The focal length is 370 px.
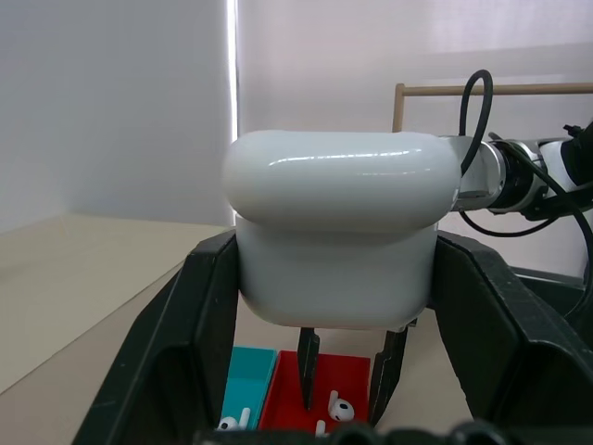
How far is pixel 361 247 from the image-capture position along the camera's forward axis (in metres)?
0.086

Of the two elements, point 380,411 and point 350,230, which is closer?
point 350,230

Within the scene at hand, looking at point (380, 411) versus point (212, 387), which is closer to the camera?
point (212, 387)

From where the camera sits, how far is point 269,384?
0.265 metres

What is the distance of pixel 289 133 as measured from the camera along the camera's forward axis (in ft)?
0.268

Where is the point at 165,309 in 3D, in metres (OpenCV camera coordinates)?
(-0.024, 0.016, 0.066)

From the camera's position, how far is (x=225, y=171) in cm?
8.1

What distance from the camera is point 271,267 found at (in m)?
0.090

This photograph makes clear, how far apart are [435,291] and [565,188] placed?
0.272 m

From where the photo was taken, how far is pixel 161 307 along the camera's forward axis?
0.066 meters

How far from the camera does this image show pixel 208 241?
9.1cm

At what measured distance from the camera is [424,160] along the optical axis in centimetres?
7.5

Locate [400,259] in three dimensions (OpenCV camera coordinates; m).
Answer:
(0.024, 0.009, 0.086)

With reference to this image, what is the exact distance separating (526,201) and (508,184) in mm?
28

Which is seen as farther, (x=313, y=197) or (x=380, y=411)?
(x=380, y=411)

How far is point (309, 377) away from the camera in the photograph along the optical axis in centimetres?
26.6

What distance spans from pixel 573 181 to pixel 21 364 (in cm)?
49.8

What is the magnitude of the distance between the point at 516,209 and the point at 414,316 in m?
0.276

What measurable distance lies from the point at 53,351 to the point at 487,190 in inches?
16.38

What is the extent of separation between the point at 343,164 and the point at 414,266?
31 millimetres

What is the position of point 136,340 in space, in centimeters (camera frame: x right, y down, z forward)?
(-2.8, 2.0, 6.3)
